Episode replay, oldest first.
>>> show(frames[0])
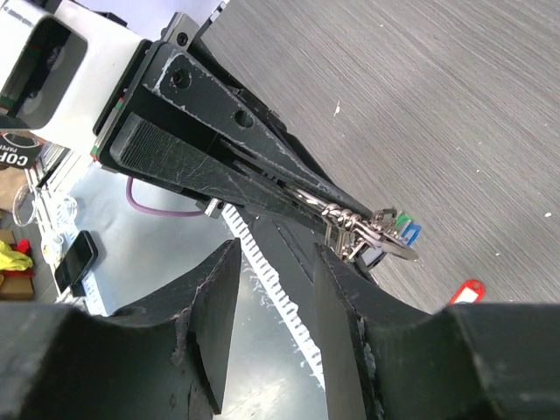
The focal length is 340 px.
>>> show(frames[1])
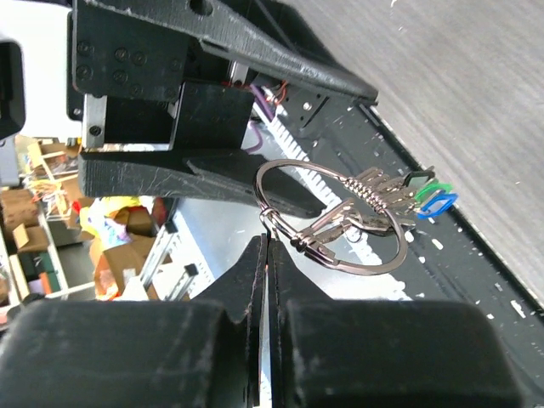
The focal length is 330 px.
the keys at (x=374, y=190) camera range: 8 in
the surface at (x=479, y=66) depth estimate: 13 in
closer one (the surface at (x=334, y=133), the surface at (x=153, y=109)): the surface at (x=153, y=109)
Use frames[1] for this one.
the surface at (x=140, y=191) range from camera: 7 in
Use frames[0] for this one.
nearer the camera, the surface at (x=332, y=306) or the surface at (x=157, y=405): the surface at (x=157, y=405)
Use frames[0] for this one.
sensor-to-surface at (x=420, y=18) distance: 17 in
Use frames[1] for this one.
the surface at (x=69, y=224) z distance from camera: 110 in
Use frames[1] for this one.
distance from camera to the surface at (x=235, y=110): 8 in
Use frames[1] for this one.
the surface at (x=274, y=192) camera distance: 7 in
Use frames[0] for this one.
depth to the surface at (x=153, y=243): 25 in
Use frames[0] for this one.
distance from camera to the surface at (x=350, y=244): 7 in
